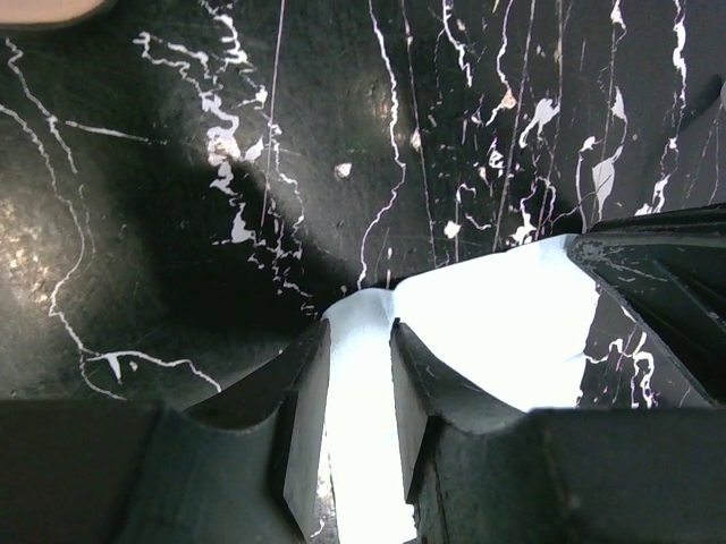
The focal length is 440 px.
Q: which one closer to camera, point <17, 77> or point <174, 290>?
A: point <17, 77>
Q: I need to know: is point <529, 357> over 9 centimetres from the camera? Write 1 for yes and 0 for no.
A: 1
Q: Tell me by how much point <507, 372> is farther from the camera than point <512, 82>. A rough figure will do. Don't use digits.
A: five centimetres
